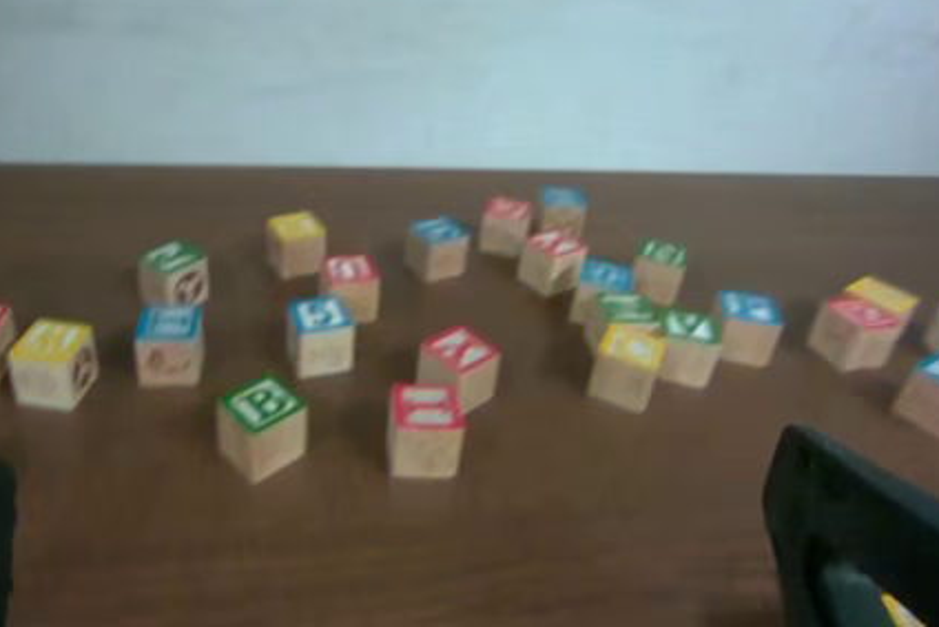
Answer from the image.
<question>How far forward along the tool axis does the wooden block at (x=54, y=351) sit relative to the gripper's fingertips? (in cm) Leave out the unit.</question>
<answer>22</answer>
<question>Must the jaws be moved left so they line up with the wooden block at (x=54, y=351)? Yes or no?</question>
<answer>Yes</answer>
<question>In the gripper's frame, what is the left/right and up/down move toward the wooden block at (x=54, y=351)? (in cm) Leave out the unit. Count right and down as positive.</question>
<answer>(-15, 13)</answer>
